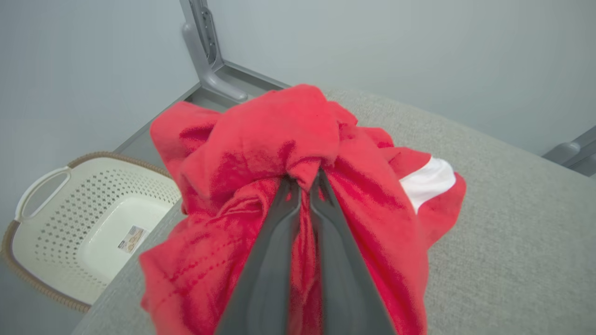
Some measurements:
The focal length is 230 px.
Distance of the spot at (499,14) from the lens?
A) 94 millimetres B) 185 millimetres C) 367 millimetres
C) 367 millimetres
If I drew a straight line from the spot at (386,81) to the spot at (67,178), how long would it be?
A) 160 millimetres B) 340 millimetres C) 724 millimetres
C) 724 millimetres
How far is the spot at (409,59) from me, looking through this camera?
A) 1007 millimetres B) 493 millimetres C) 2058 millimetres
B) 493 millimetres
